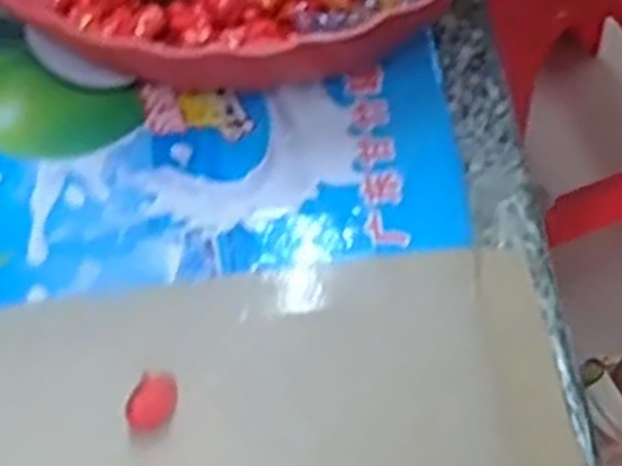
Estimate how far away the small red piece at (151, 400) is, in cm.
34.7
